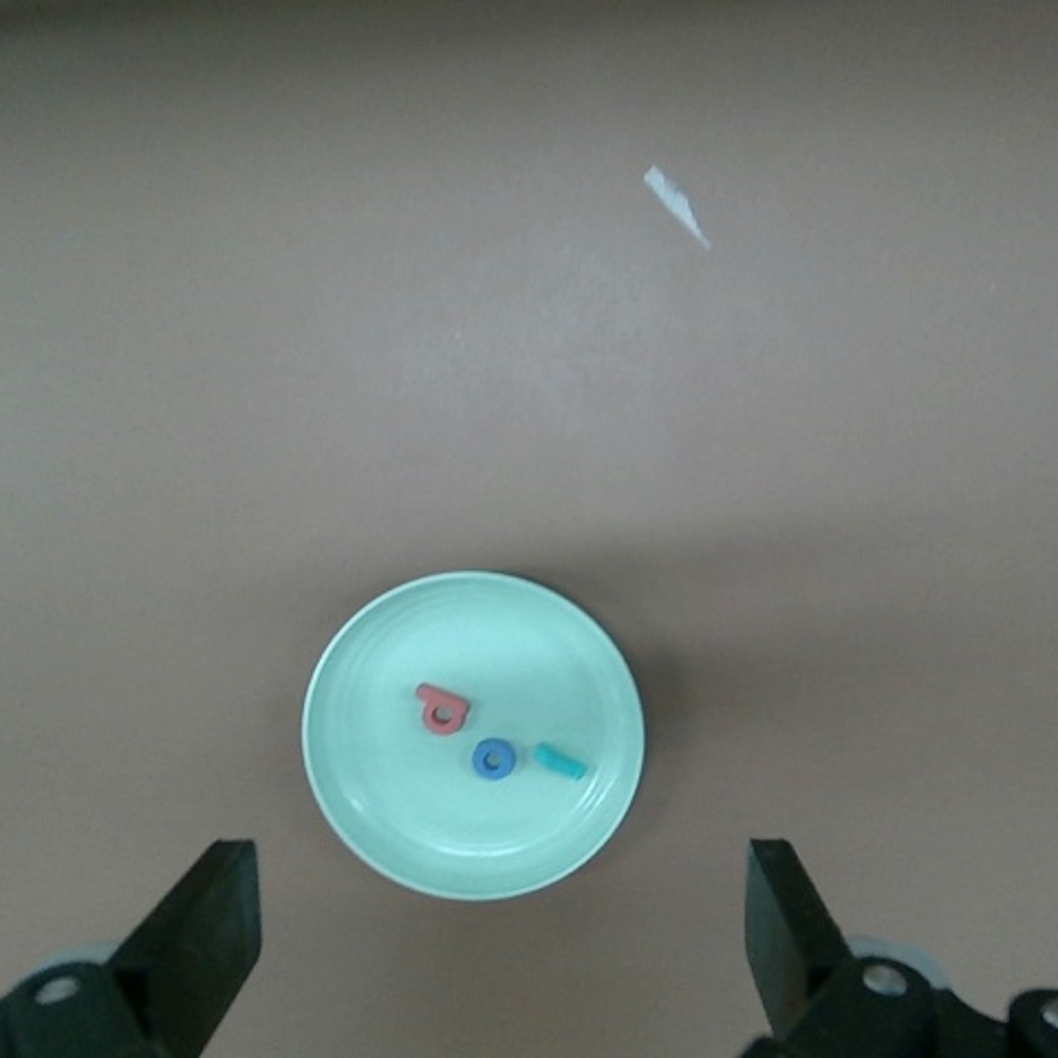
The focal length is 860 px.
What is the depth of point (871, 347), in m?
0.485
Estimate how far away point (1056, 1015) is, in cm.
9.6
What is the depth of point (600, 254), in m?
0.483
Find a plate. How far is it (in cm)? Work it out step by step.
Location: (446, 827)
Endpoints: (303, 735), (642, 735)
Span in pixels = 642 - 303 = 339 px
True span ≈ 19.7 cm
Depth = focal length · true span / span in pixels = 860 · 19.7 / 339 = 50.0 cm
